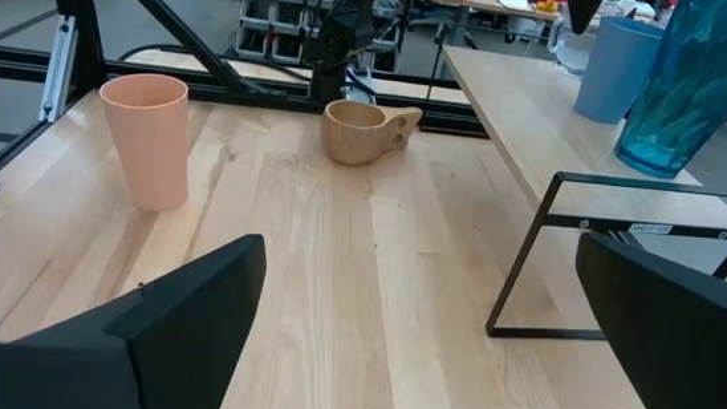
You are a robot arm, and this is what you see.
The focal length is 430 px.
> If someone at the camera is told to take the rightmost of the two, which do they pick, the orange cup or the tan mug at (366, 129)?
the tan mug
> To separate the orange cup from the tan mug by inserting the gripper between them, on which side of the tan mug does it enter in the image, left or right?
left
